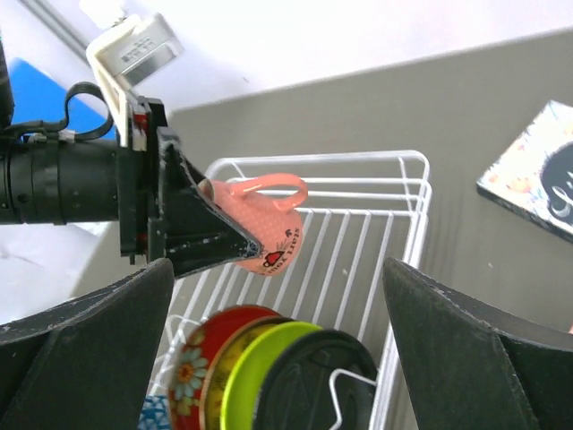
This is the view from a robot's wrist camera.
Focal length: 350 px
1. Does the camera see the spot at x=127, y=270 at a greater distance than the spot at x=526, y=350? Return a boolean.
True
2. Please tell me the depth of the spot at x=228, y=411 as seen from the camera. In millimetres, please.
Around 294 mm
3. What's the depth to the spot at x=289, y=292 (millimetres)?
Around 481 mm
4. How far from the camera would you say the spot at x=164, y=143 is (millimetres)?
Around 192 mm
